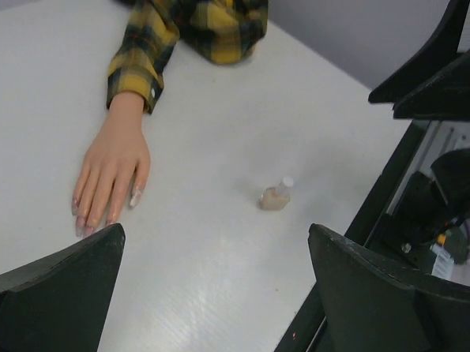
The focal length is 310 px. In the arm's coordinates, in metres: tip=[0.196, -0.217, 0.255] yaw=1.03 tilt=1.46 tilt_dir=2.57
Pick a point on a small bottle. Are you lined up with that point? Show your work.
Small bottle: pixel (274, 199)
Going straight down, the gripper lands at: (167, 323)
Offset right in the picture: about 0.133 m
Offset up in the picture: about 0.166 m
Picture right, in the arm's axes = (cos(yaw), sin(yaw)) = (cos(1.03), sin(1.03)) = (0.515, 0.857)
Picture up, in the arm's axes = (-sin(yaw), cos(yaw)) = (-0.857, 0.515)
Move = offset right * picture right + offset up * picture up = 0.133 * (0.515, 0.857) + 0.166 * (-0.857, 0.515) = (-0.074, 0.199) m
Goal = tip + move = (0.196, -0.217) + (-0.074, 0.199) = (0.122, -0.018) m
Distance to move = sqrt((-0.074)^2 + 0.199^2) = 0.212 m
Lined up (within 0.02 m)? 0.212 >= 0.02, so no
